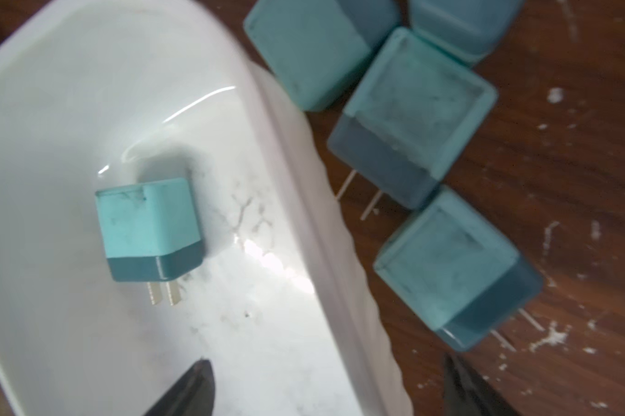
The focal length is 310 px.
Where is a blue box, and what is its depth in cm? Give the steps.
Location: (419, 106)
Opposite edges: (359, 85), (460, 153)
Apparent size = sqrt((460 - 359)**2 + (153 - 85)**2) = 122 px
Actual size ~ 4.0 cm
Distance = focal length * actual size / apparent size = 310 * 4.0 / 122 = 10.2 cm
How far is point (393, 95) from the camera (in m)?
0.104
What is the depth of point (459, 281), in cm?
11.0
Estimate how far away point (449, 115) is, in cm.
10.0
